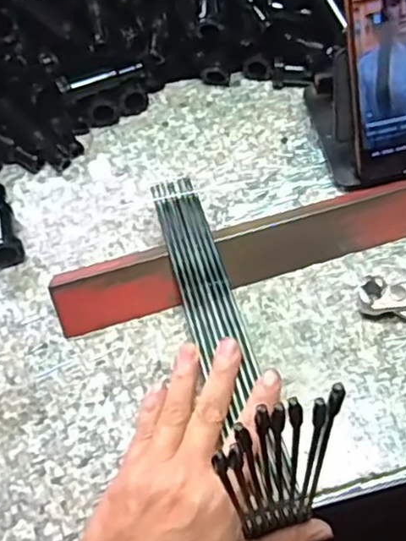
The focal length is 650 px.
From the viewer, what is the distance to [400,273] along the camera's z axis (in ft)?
1.441

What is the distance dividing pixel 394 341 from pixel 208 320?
4.81 inches

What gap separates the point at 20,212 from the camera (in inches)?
19.96

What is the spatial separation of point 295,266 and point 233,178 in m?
0.094

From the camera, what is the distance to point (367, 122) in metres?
0.439

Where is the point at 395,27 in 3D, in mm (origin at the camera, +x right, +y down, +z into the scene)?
(125, -158, 404)

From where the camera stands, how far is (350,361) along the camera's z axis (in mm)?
411

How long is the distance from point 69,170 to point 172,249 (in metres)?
0.134

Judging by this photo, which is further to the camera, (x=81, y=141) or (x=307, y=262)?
(x=81, y=141)

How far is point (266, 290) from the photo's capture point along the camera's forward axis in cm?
44.7

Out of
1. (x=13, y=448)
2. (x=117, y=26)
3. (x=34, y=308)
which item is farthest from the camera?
(x=117, y=26)

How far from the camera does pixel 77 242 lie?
48.8 centimetres

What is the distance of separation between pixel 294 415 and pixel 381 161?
0.193m

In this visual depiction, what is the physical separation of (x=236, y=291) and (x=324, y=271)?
2.47 inches

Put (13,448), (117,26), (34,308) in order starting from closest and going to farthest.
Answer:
(13,448)
(34,308)
(117,26)

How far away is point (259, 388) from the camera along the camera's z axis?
0.386 metres

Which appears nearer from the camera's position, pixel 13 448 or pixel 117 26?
pixel 13 448

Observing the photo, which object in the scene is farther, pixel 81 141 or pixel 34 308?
pixel 81 141

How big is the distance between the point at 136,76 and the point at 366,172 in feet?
0.676

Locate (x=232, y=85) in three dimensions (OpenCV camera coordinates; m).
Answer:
(0.027, -0.158, 0.557)

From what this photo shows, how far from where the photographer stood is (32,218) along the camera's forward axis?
1.652 feet

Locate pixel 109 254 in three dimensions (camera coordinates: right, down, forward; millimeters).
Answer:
(-62, -12, 478)

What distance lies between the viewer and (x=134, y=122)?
1.790ft
